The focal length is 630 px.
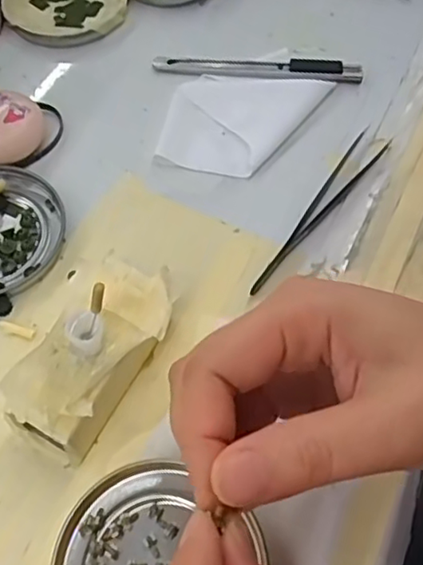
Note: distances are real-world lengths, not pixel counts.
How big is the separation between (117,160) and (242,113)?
0.258 ft

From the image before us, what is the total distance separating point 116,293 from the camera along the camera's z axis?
270 mm

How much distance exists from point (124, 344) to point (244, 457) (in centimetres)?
9.7

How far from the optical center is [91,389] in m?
0.248

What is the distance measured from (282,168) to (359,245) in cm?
6.0

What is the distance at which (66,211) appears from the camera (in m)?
0.332

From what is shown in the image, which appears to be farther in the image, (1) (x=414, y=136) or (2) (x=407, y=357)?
(1) (x=414, y=136)

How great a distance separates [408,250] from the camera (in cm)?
32.0

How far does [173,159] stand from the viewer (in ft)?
1.134

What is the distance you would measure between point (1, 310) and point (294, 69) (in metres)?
0.221

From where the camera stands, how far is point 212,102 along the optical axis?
0.368 metres

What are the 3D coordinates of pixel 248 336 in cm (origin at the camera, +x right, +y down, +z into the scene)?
(1.1, 1.6, 19.4)

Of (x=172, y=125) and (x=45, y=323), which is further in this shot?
(x=172, y=125)

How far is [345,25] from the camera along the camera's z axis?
1.330ft

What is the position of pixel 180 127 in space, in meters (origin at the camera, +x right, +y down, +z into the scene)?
(-0.018, -0.090, 0.359)

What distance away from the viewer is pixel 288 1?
0.423m

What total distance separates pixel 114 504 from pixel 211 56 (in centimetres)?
26.7

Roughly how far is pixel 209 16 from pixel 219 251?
18.2 cm

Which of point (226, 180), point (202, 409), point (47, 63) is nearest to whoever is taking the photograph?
point (202, 409)

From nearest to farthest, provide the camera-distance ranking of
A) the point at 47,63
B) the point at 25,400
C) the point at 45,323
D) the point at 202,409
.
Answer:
the point at 202,409, the point at 25,400, the point at 45,323, the point at 47,63

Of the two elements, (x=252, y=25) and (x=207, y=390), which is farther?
(x=252, y=25)

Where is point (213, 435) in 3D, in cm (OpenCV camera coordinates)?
(0.1, 4.5, 18.7)

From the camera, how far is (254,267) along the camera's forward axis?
0.314 metres
